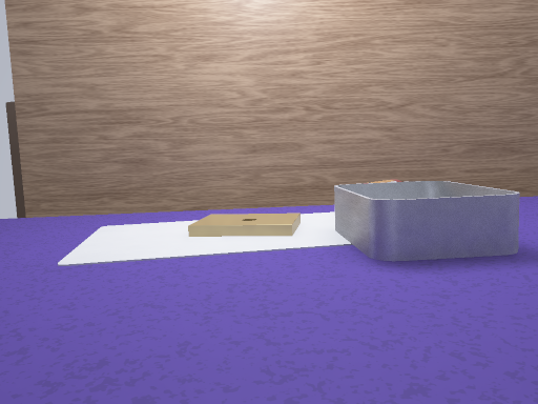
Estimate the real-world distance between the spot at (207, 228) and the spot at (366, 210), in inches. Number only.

10.2

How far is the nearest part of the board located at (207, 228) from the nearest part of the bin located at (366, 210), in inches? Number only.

2.3

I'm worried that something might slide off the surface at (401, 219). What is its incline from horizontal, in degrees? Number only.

90

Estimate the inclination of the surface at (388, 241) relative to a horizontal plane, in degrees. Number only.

90

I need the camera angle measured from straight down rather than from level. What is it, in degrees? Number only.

83

